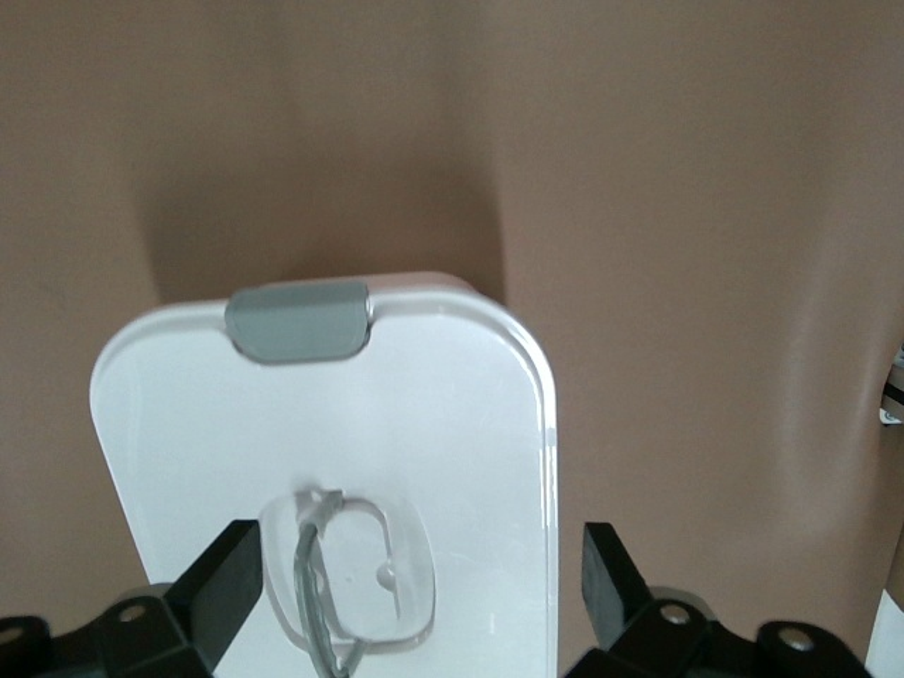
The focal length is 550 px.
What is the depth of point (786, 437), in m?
0.452
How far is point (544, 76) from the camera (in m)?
0.352
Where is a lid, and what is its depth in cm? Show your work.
Position in the image: (425, 423)
Edges: (113, 477), (554, 477)
Size in the image = 554 - 113 = 441 px
Physical size ≈ 23.0 cm
Depth = focal length · physical size / size in the image = 550 · 23.0 / 441 = 28.7 cm
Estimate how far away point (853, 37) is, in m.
0.345
